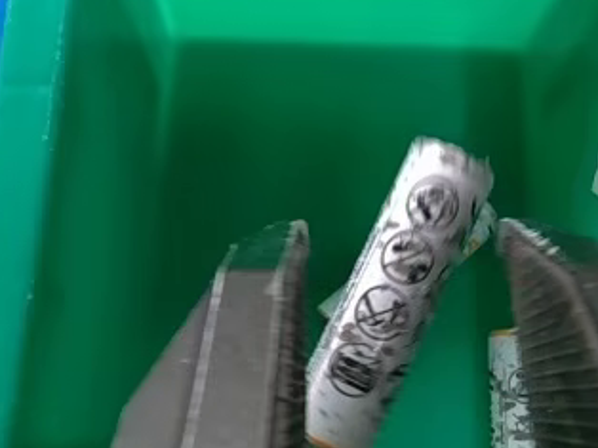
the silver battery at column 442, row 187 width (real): 1.5 centimetres
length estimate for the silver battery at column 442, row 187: 5.6 centimetres
